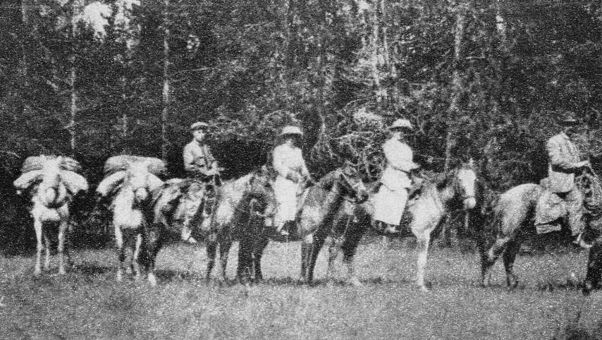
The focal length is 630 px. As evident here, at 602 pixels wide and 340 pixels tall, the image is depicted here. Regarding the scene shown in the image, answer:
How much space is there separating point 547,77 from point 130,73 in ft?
41.8

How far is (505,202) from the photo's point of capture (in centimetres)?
1126

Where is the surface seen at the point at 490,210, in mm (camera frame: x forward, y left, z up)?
(11992, -3631, -778)

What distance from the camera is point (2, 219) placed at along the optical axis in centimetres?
1698

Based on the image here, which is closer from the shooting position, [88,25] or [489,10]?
[489,10]

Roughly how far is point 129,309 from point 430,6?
497 inches

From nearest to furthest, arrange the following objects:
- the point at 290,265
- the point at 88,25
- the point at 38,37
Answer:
1. the point at 290,265
2. the point at 38,37
3. the point at 88,25

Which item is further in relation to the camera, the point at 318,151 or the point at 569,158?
the point at 318,151

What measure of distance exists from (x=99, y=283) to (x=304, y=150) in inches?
362

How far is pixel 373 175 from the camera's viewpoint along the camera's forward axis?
17172 millimetres

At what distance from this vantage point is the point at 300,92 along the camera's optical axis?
17.4 meters

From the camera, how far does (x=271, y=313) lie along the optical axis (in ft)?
24.9

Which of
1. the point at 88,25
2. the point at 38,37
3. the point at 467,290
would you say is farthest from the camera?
the point at 88,25

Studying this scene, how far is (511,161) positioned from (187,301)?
11.1 metres

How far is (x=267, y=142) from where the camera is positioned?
709 inches

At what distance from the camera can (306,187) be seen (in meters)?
11.6

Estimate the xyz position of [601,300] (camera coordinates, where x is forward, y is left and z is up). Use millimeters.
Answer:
(9328, -4486, -1941)

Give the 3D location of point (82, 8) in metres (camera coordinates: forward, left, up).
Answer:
(19.25, 6.74, 4.98)

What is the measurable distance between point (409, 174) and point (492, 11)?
306 inches

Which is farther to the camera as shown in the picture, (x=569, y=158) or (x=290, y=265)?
(x=290, y=265)

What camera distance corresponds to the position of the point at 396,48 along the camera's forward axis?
58.3ft

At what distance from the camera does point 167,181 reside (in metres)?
11.4

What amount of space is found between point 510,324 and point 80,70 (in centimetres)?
1578
